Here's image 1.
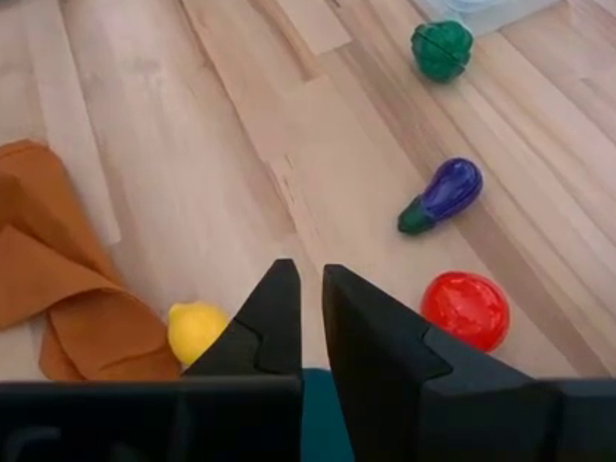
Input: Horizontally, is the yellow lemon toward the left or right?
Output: Left
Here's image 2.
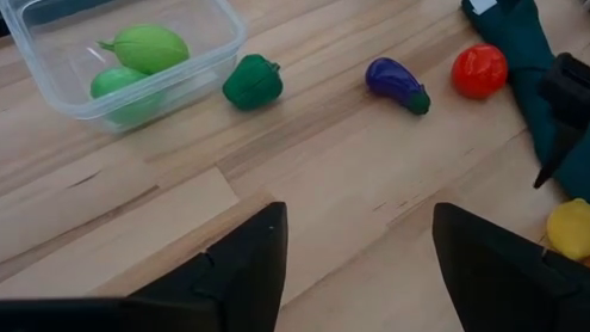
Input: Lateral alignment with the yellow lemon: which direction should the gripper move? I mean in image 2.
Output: Right
